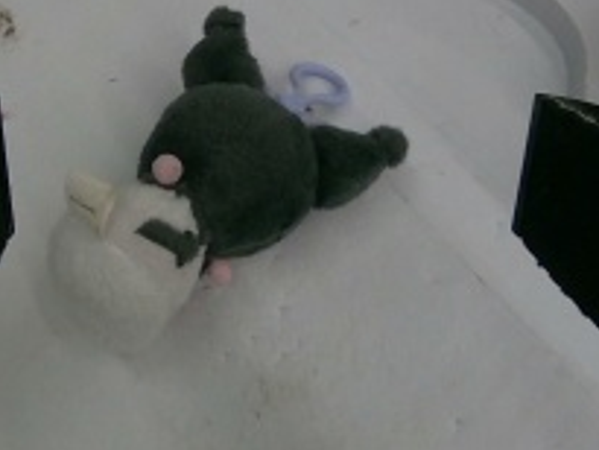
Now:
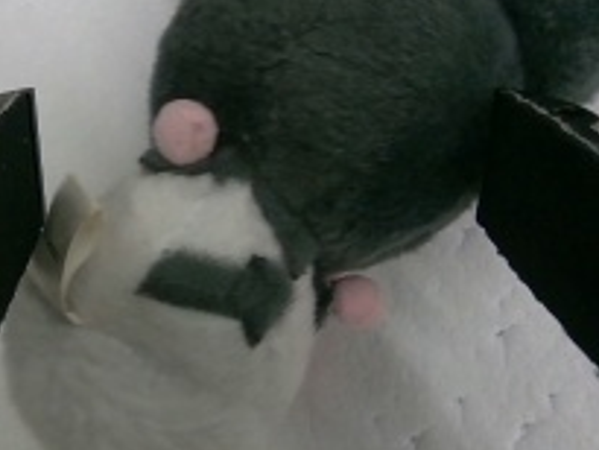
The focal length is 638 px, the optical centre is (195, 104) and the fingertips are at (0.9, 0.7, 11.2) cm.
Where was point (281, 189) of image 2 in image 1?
[204, 206]
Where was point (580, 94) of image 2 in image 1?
[337, 201]
